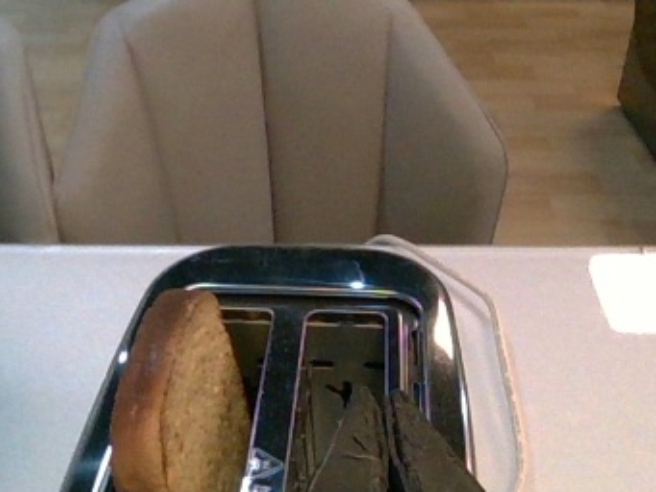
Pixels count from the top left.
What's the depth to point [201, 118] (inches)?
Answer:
33.9
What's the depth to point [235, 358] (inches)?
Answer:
13.5
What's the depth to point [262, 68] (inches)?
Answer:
34.8
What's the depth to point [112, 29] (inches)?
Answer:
31.8
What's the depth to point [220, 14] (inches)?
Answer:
33.4
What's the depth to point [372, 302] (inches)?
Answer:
14.3
